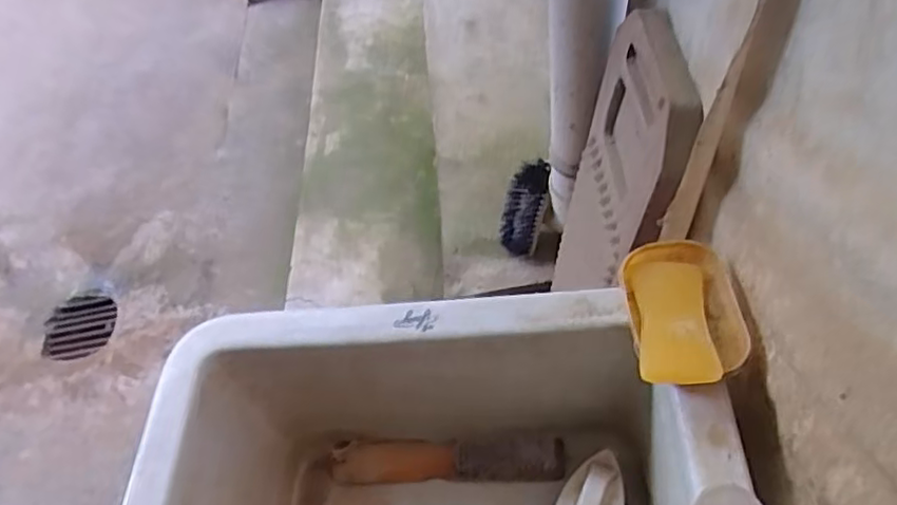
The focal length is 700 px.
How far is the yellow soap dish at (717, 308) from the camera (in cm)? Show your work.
Opposite edges: (625, 258), (742, 365)
Physical size ≈ 10.6 cm
Size in pixels = sqrt((742 - 625)^2 + (365 - 258)^2) = 159 px
Depth = focal length * physical size / size in pixels = 700 * 10.6 / 159 = 46.7 cm
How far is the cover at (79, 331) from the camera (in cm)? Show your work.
Opposite edges: (44, 324), (115, 324)
Physical size ≈ 15.7 cm
Size in pixels = 115 - 44 = 71 px
Depth = focal length * physical size / size in pixels = 700 * 15.7 / 71 = 154.8 cm
